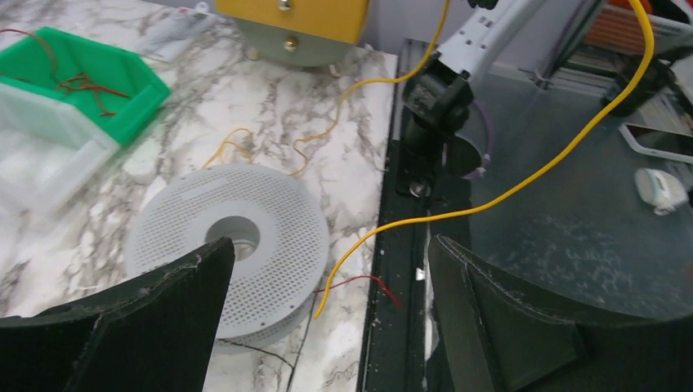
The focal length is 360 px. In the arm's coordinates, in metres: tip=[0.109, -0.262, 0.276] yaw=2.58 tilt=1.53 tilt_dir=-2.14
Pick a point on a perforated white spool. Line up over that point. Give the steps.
Perforated white spool: at (241, 200)
Where the gripper would land: (310, 376)
Offset right in the picture ≈ -0.087 m
Offset up in the picture ≈ 0.163 m
Picture right, in the arm's axes = (cos(yaw), sin(yaw)) = (cos(2.58), sin(2.58)) = (-0.846, 0.533)
Picture up, in the arm's axes = (-sin(yaw), cos(yaw)) = (-0.533, -0.846)
Move = offset right × picture right + offset up × picture up = -0.087 × (-0.846, 0.533) + 0.163 × (-0.533, -0.846) = (-0.013, -0.184) m
New position = tip + move = (0.109, -0.262) + (-0.013, -0.184) = (0.096, -0.446) m
Length of the move = √((-0.013)² + (-0.184)²) = 0.184 m
Lined up before the move (within 0.02 m)? 0.184 ≥ 0.02, so no
